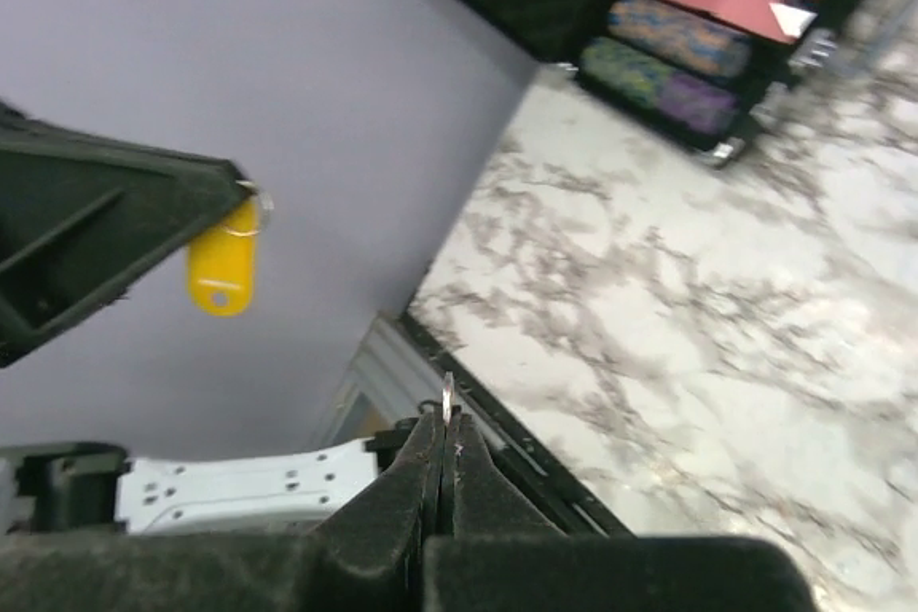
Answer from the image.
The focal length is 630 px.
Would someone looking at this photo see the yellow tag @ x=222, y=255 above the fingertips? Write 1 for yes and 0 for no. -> 1
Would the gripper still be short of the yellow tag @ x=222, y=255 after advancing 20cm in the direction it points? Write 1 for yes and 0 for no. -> 0
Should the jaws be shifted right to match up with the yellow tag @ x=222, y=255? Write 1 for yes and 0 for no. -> 0
